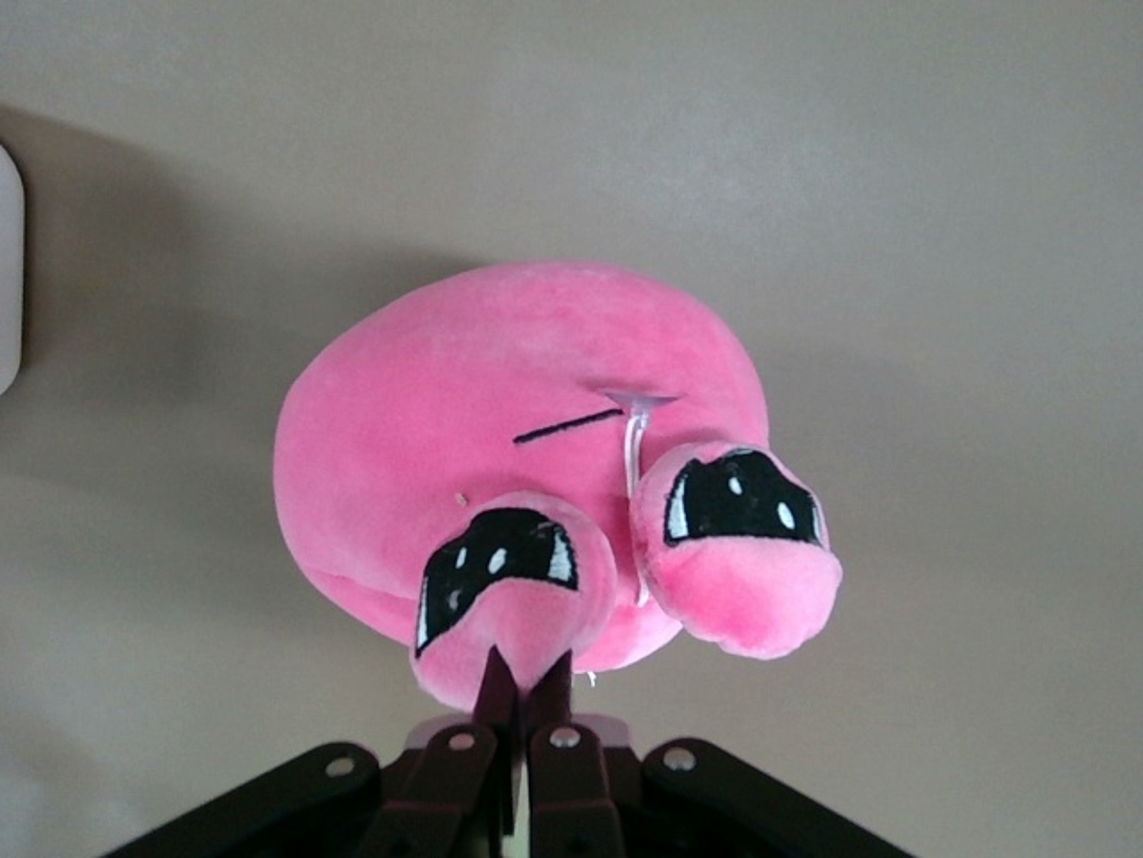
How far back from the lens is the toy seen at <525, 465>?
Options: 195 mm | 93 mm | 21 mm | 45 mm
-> 195 mm
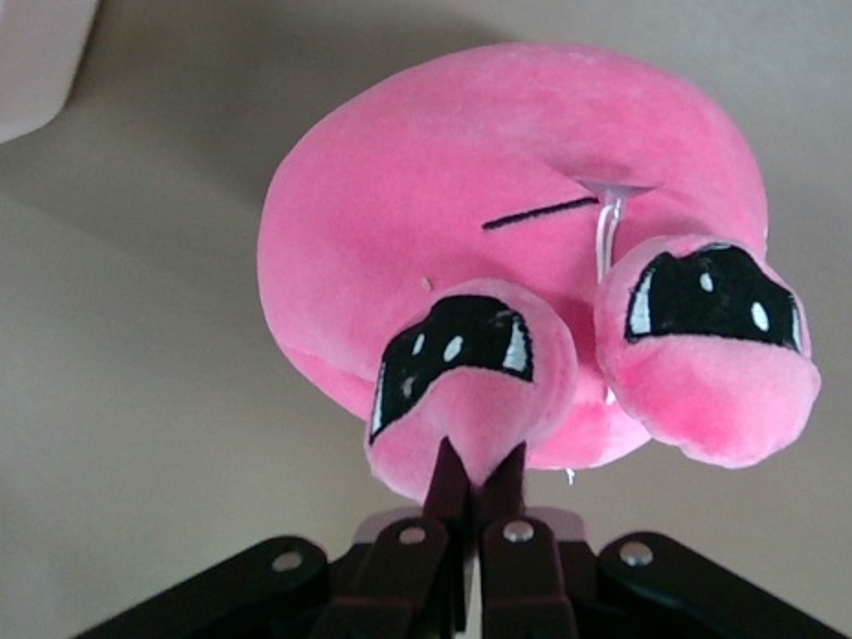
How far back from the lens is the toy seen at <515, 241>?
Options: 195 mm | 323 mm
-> 195 mm
